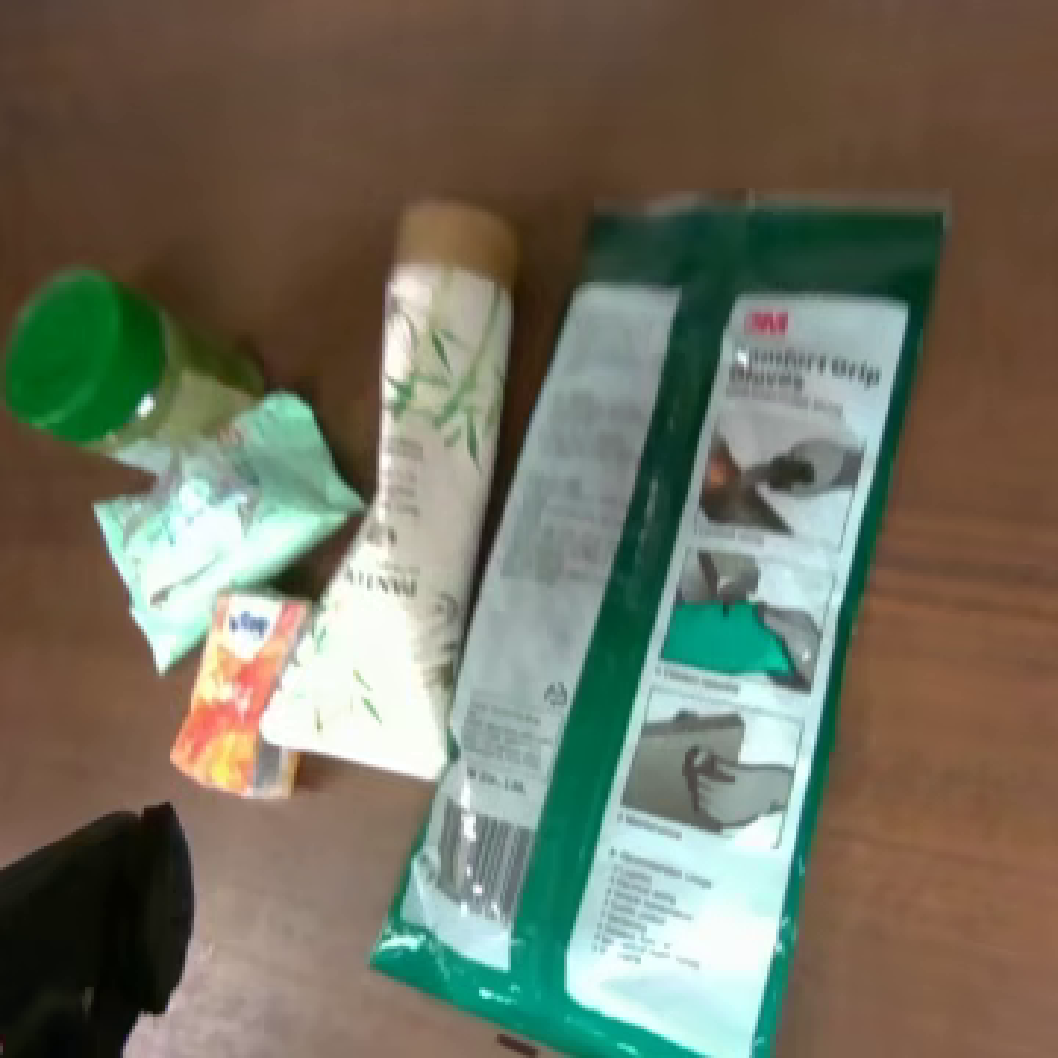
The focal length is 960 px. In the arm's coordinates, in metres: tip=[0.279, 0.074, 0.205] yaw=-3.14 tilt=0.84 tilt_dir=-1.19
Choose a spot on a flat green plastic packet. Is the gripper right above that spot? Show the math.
Flat green plastic packet: at (700, 589)
Going straight down, the gripper lands at: (907, 866)
Offset right in the image ~ -0.057 m
Offset up in the image ~ 0.086 m
Image right, in the arm's axes = (cos(yaw), sin(yaw)) = (cos(-3.14), sin(-3.14)) = (-1.000, -0.002)
Image up, in the arm's axes = (-sin(yaw), cos(yaw)) = (0.002, -1.000)
Move = offset right * image right + offset up * image up = -0.057 * (-1.000, -0.002) + 0.086 * (0.002, -1.000) = (0.057, -0.086) m
Target = tip + move = (0.279, 0.074) + (0.057, -0.086) = (0.336, -0.012) m
Distance to move = sqrt(0.057**2 + (-0.086)**2) = 0.103 m
Lined up (within 0.02 m)? 0.103 >= 0.02, so no
